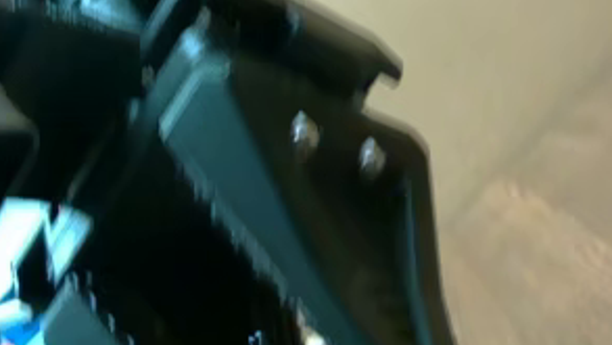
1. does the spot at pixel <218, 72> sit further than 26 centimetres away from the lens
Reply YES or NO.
NO.
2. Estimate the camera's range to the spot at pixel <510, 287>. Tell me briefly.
It's about 68.3 centimetres away.
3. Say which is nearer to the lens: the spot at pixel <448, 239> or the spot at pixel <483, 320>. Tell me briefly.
The spot at pixel <483, 320> is closer.
